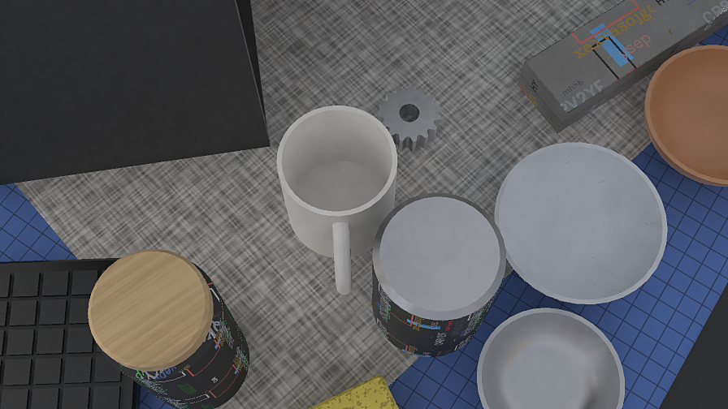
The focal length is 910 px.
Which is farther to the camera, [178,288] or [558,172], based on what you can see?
[558,172]

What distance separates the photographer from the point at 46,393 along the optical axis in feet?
1.846

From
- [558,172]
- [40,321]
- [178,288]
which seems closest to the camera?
[178,288]

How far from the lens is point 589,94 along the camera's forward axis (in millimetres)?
615

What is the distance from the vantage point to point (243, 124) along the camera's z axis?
0.602 m

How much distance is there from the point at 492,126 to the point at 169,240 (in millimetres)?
240

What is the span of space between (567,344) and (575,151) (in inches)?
5.07

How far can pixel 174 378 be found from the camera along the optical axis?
463 mm

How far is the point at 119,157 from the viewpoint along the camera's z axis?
0.620 m

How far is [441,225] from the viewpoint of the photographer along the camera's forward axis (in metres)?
0.502

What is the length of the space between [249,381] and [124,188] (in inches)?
6.40

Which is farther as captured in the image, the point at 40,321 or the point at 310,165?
the point at 310,165

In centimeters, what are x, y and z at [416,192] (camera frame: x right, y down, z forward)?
(3.6, -0.8, 62.7)

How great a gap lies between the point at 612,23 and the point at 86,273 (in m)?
0.397

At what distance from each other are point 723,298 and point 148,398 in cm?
89.4

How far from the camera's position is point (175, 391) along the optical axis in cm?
49.4

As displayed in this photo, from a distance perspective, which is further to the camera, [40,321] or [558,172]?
[558,172]

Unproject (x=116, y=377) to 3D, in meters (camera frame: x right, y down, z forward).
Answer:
(-0.155, 0.108, 0.566)

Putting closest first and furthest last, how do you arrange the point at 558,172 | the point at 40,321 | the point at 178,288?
the point at 178,288
the point at 40,321
the point at 558,172

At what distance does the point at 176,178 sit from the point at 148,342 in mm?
210

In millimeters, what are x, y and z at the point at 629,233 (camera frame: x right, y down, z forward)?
(178, 19, 606)

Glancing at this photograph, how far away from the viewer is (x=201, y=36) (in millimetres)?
496

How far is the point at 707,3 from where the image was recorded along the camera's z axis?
0.640 m
